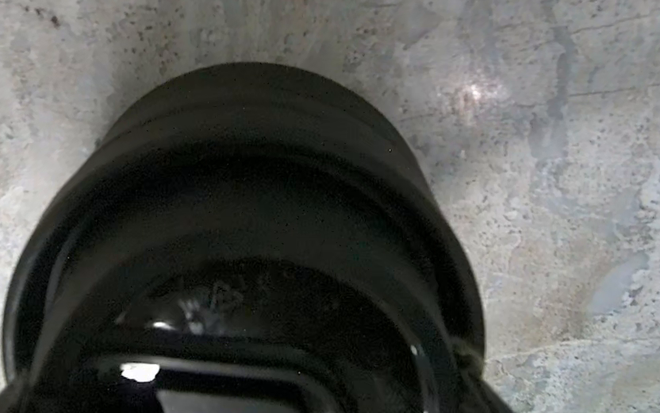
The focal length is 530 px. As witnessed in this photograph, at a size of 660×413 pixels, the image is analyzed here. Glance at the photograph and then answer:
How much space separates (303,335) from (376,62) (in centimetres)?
6.0

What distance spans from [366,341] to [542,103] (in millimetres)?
70

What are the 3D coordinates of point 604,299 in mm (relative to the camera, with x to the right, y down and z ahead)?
(68, 20, 157)

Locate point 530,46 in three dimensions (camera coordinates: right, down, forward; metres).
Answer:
(0.042, -0.033, 0.121)

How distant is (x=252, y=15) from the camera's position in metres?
0.113

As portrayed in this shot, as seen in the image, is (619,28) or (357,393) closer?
(357,393)

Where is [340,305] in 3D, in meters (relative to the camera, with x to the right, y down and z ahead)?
(0.001, 0.013, 0.087)

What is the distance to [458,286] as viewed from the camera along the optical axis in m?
0.105

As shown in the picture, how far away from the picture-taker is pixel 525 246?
14.7 centimetres

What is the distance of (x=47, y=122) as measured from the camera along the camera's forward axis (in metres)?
0.122

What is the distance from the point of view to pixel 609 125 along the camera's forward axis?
0.432ft

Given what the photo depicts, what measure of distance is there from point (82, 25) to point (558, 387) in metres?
0.155

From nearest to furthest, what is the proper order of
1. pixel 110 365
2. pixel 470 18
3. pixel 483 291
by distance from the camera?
1. pixel 110 365
2. pixel 470 18
3. pixel 483 291

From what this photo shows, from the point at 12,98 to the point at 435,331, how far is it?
10.5 centimetres

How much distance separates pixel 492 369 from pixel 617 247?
4.6 cm

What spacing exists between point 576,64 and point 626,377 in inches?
3.48

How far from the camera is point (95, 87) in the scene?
0.118 meters

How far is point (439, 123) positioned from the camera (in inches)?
5.06

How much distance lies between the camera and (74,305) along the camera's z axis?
0.081 meters

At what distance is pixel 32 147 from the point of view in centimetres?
12.5

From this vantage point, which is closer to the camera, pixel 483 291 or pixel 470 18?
pixel 470 18

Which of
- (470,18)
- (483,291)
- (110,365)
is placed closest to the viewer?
(110,365)

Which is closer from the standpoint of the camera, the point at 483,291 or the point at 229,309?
the point at 229,309
